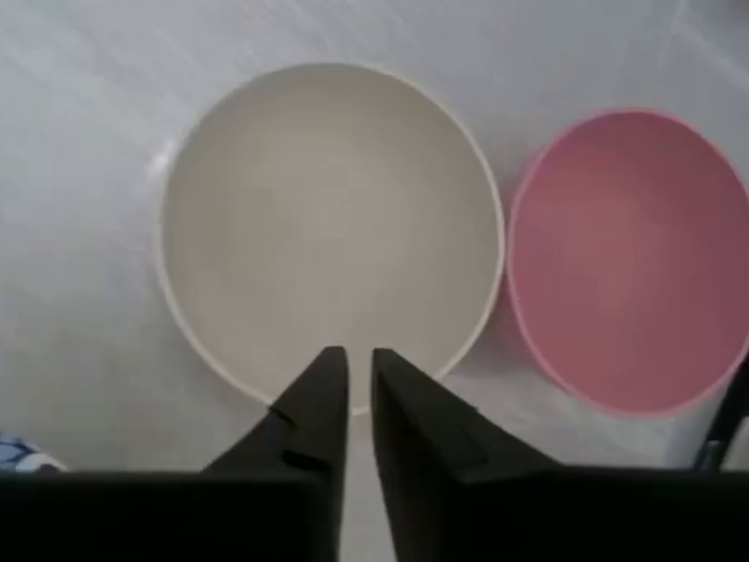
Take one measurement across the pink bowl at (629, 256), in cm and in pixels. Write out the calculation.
Real span: about 15.4 cm
Edge pixels: (635, 111), (635, 412)
Span in the image = 412 - 111 = 301 px
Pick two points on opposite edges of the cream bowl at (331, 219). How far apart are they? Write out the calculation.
Real span: about 15.7 cm
Edge pixels: (192, 129), (463, 355)
Span in the image = sqrt((463 - 192)^2 + (355 - 129)^2) = 353 px
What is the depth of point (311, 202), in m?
0.288
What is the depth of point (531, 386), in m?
0.316
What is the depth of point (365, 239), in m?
0.283
